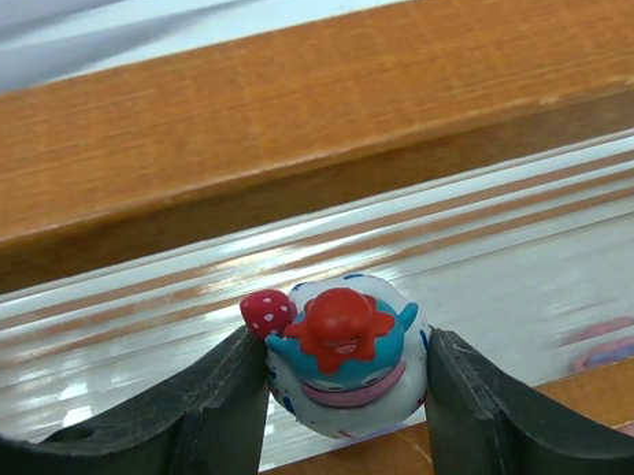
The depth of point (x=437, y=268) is 0.345 m.
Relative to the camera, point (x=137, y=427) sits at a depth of 0.076 m.
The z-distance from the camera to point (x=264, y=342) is 0.128 m.
